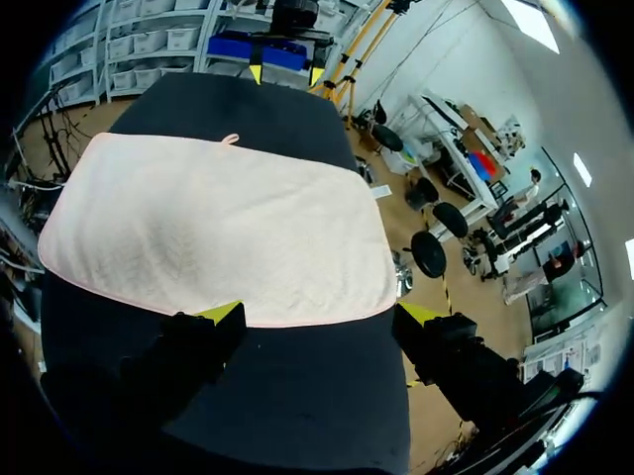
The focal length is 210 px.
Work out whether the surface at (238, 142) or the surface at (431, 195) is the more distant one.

The surface at (431, 195)

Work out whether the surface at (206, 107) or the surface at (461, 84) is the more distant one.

The surface at (461, 84)

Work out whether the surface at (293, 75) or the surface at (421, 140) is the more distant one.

The surface at (421, 140)

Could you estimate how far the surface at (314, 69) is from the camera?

Approximately 0.27 meters

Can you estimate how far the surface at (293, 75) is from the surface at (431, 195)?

Approximately 1.63 meters

